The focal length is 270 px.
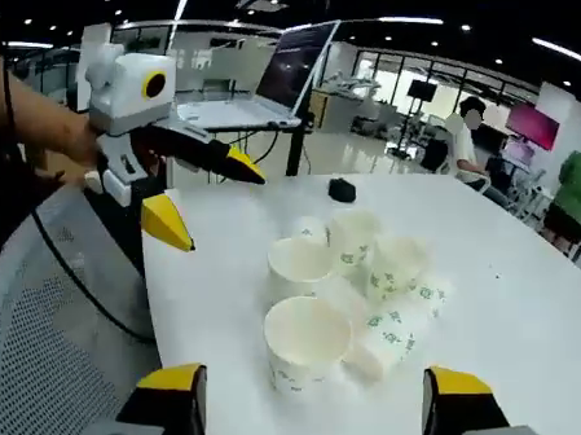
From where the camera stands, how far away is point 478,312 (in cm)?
35.2

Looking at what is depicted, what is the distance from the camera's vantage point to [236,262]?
15.38 inches

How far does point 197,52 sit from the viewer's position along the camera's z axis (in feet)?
15.258

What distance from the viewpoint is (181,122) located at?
0.264 meters

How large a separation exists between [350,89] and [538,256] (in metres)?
5.136

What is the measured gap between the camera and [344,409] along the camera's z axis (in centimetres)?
21.5

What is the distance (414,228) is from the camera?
1.869 feet

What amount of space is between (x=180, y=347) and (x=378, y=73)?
5.930m

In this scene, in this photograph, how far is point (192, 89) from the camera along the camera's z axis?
16.566 ft

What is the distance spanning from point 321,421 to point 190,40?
6.130 meters

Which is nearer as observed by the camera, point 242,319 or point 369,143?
point 242,319

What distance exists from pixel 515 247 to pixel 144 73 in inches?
35.47

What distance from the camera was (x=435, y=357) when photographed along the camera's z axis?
0.275 m

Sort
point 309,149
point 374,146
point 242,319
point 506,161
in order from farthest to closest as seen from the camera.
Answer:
point 374,146, point 309,149, point 506,161, point 242,319

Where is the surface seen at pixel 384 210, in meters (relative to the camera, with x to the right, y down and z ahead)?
(0.225, -0.019, 0.624)

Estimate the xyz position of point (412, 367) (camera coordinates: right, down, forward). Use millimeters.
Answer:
(142, 176, 263)

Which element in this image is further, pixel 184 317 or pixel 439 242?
pixel 439 242

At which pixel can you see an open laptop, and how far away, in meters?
(267,86), 0.717 meters
